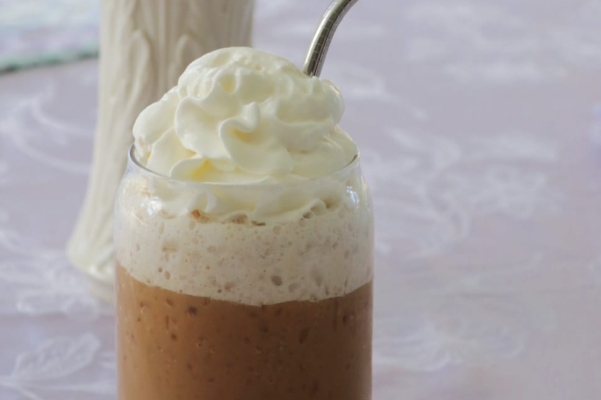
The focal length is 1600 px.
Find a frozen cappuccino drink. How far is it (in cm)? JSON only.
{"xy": [242, 334], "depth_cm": 45.9}
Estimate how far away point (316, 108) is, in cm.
46.5
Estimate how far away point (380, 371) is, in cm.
62.8
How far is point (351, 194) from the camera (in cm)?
46.7
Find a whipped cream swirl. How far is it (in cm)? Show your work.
Pixel: (245, 121)
Edge pixels: (133, 126), (339, 119)
Span in the image = sqrt((339 - 133)^2 + (126 - 119)^2) = 206 px
Physical span ≈ 6.0 cm
Depth = focal length * physical span / span in the image = 1600 * 6.0 / 206 = 46.6 cm
